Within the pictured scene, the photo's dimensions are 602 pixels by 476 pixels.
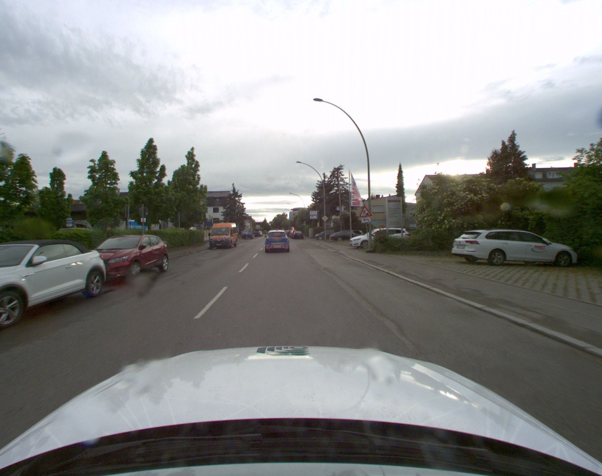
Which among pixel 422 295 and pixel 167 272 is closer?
pixel 422 295

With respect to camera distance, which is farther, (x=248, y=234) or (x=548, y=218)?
(x=248, y=234)

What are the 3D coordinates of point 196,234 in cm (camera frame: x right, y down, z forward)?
(-1186, -37, 3484)

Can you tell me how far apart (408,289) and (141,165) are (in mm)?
22218

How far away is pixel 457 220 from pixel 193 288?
1677 cm

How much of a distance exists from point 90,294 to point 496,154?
45.9m

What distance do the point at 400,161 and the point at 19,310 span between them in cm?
5397

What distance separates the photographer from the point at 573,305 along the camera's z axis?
6.20m

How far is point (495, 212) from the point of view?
19.2 m

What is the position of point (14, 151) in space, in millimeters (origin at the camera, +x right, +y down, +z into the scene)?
(-10264, -3066, 10417)

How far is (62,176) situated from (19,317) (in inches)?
1713

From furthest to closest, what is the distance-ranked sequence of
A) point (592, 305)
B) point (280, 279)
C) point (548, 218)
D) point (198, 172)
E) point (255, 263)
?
point (198, 172) > point (548, 218) > point (255, 263) > point (280, 279) > point (592, 305)

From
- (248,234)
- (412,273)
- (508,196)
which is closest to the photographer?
(412,273)

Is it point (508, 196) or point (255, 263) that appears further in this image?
point (508, 196)

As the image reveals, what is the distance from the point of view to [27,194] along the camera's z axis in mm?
10491

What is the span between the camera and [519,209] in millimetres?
19130

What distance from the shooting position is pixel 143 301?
23.3 ft

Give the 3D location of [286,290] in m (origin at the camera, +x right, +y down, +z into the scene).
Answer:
(-0.40, 1.29, 7.96)

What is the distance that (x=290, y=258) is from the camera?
16.4 metres

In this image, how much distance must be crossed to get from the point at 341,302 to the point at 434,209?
17181 millimetres

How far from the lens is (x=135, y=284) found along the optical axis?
9.49 m

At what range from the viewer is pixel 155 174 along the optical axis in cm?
2313

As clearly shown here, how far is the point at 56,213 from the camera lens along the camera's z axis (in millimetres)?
37342
